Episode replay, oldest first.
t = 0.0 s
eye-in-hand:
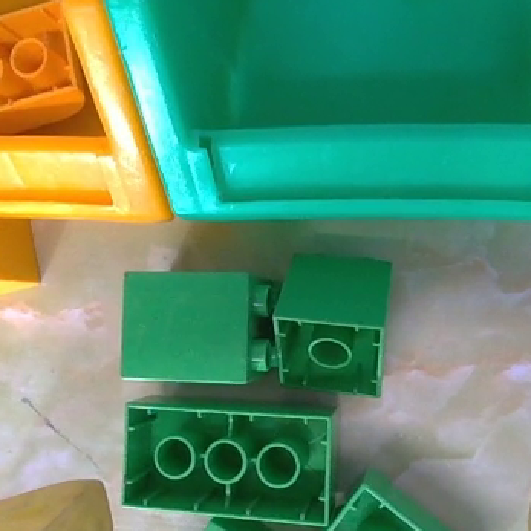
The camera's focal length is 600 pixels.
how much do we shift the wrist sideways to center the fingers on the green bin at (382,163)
1.7 cm to the right to line up with the green bin at (382,163).
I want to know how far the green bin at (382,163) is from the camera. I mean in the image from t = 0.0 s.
Approximately 15.7 cm.
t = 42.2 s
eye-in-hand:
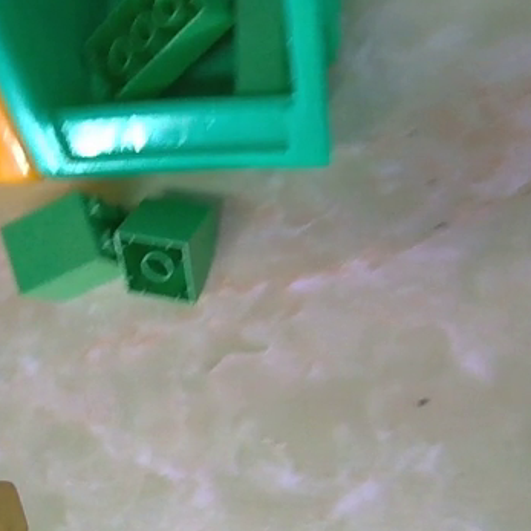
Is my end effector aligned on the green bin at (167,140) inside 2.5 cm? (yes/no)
No.
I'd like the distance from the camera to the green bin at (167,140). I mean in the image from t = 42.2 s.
The green bin at (167,140) sits about 23.0 cm away.
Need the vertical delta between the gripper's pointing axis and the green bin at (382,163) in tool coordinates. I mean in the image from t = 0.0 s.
Roughly 3.2 cm up.
